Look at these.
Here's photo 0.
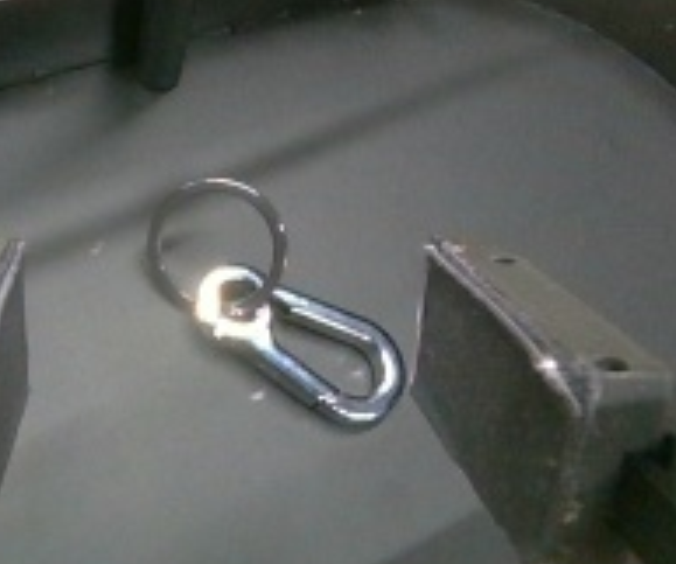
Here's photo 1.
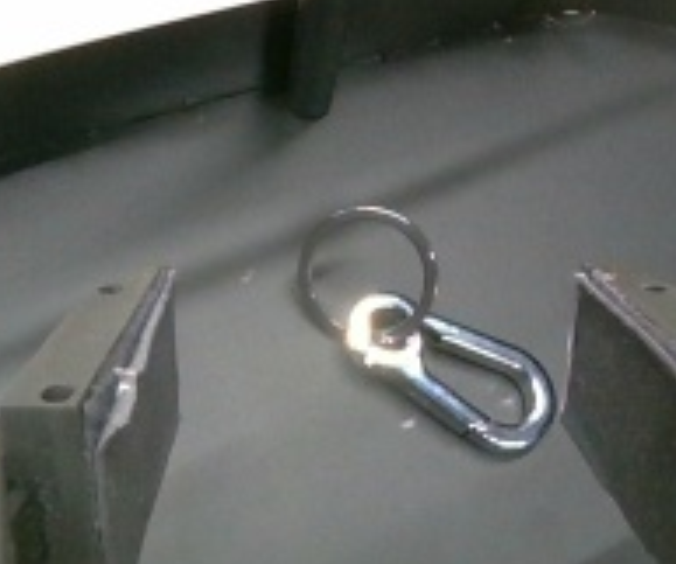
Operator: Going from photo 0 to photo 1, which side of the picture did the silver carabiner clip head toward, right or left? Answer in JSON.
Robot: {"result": "right"}
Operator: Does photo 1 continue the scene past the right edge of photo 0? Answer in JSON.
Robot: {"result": "no"}
